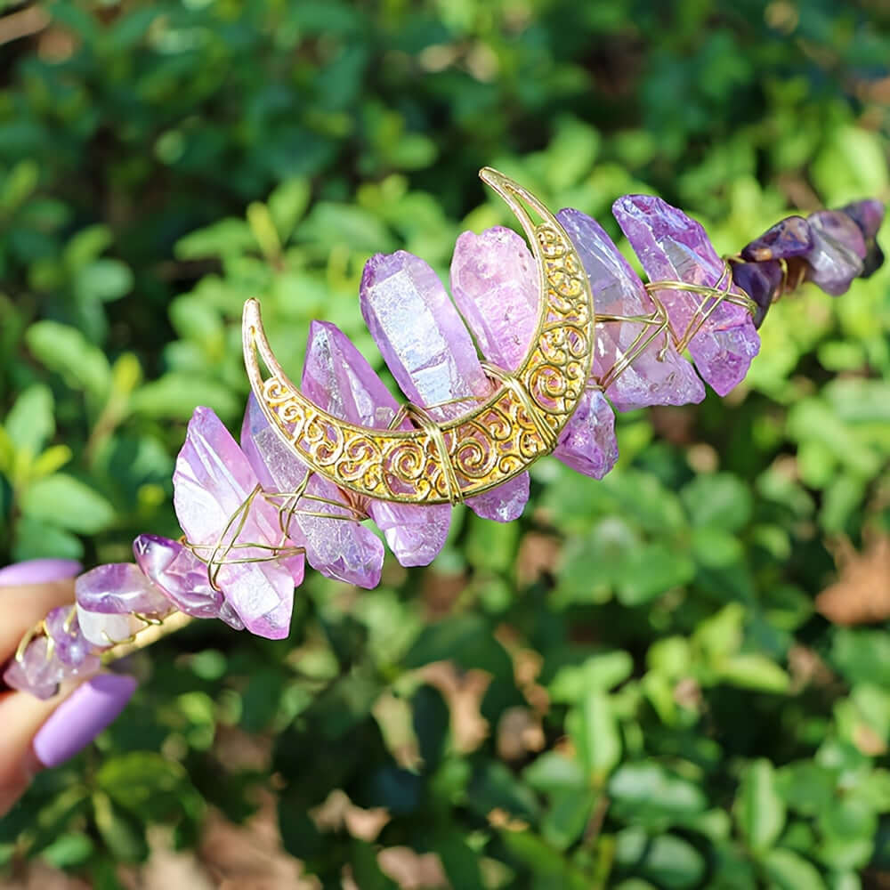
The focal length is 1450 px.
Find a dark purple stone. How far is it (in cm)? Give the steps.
Location: (780, 241)
Opposite edges: (742, 257), (809, 230)
Size in the image = √((809 − 742)² + (257 − 230)²) = 72 px
Real size ≈ 1.2 cm
Depth = focal length × real size ÷ size in the image = 1450 × 1.2 ÷ 72 = 24.2 cm
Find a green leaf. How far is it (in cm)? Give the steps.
Location: (182, 397)
Opposite edges: (130, 398), (236, 397)
Size in the image = √((236 − 130)² + (398 − 397)²) = 106 px
Real size ≈ 2.4 cm
Depth = focal length × real size ÷ size in the image = 1450 × 2.4 ÷ 106 = 32.8 cm
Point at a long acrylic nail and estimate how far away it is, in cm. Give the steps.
Location: (82, 717)
Opposite edges: (37, 757), (131, 676)
Size in the image = √((131 − 37)² + (757 − 676)²) = 124 px
Real size ≈ 2.2 cm
Depth = focal length × real size ÷ size in the image = 1450 × 2.2 ÷ 124 = 25.7 cm
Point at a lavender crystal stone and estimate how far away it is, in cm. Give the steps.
Location: (429, 354)
Opposite edges: (381, 255), (514, 517)
Size in the image = √((514 − 381)² + (517 − 255)²) = 294 px
Real size ≈ 4.2 cm
Depth = focal length × real size ÷ size in the image = 1450 × 4.2 ÷ 294 = 20.7 cm
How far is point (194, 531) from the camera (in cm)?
21.6
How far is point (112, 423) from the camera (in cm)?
33.7
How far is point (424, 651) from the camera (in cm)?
33.0
